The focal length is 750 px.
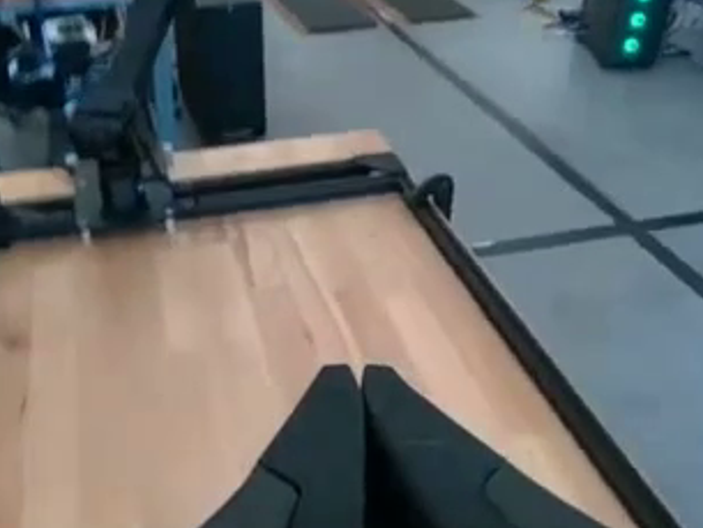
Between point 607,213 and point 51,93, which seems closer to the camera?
point 51,93

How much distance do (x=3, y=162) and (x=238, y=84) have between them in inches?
37.31

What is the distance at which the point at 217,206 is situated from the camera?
0.972 m

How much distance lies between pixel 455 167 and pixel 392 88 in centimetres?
77.3

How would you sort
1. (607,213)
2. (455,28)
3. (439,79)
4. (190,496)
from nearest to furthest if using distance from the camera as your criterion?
1. (190,496)
2. (607,213)
3. (439,79)
4. (455,28)

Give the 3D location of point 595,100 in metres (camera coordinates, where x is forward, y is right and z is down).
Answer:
(3.482, 1.081, -0.734)

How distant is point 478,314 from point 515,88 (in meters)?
2.932

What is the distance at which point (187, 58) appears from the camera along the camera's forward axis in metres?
2.763

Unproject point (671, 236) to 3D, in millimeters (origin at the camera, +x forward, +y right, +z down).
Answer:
(2590, 1048, -91)

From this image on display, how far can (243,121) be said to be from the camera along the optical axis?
9.725ft

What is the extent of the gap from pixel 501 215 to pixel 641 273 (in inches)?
19.37

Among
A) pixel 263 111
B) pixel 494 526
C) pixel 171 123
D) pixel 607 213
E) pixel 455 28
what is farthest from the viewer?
pixel 455 28

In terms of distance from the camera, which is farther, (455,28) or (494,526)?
(455,28)

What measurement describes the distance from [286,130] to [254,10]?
55.8 cm

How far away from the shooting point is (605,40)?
12.497 ft

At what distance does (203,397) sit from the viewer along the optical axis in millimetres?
703

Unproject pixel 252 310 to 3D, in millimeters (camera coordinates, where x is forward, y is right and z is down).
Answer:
(816, -111, 50)

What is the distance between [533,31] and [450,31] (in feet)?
1.454

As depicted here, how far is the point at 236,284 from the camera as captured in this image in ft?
2.802

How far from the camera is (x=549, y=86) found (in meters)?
3.592

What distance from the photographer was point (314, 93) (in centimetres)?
344.3

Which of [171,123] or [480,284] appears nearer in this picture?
[480,284]

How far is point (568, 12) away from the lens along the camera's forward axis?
4310 mm
